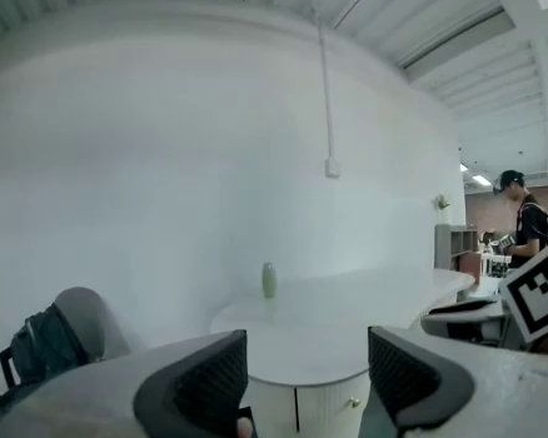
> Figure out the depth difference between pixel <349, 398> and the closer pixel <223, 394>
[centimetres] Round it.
27
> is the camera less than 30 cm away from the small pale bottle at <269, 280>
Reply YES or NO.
NO
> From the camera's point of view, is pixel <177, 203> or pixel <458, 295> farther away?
pixel <458, 295>
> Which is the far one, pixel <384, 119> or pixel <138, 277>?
pixel <384, 119>
